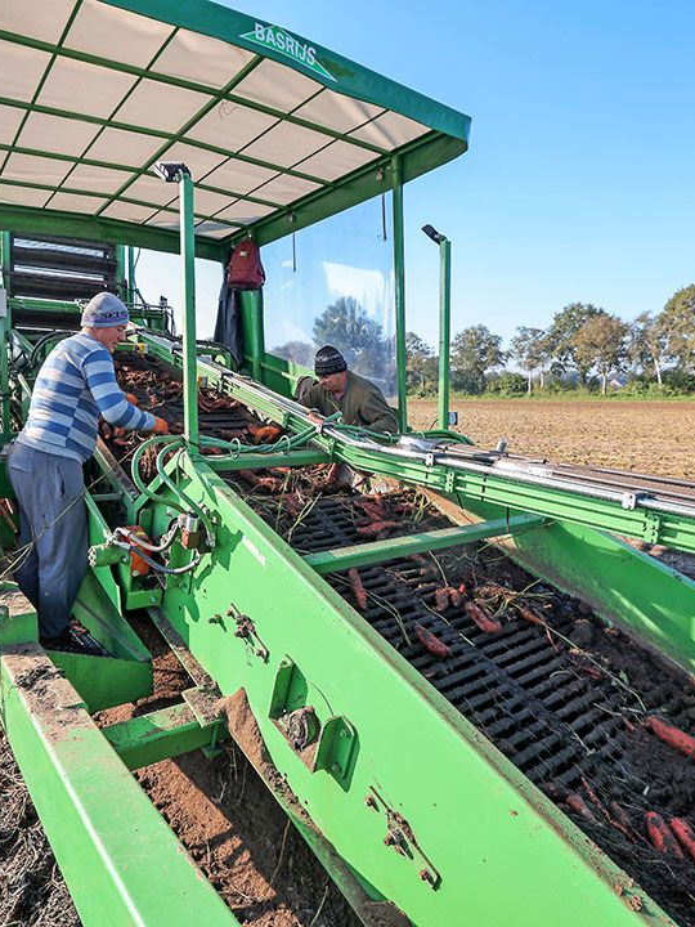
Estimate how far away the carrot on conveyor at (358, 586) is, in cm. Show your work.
Opposite edges: (351, 568), (365, 610)
Actual size ≈ 19.7 cm
Apparent size = √((365 - 351)² + (610 - 568)²) = 44 px
Focal length ≈ 630 px
Depth = focal length × actual size / apparent size = 630 × 19.7 / 44 = 282.1 cm
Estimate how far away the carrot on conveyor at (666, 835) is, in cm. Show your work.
Opposite edges: (650, 811), (679, 859)
Actual size ≈ 17.6 cm
Apparent size = √((679 - 650)² + (859 - 811)²) = 56 px
Depth = focal length × actual size / apparent size = 630 × 17.6 / 56 = 198.0 cm
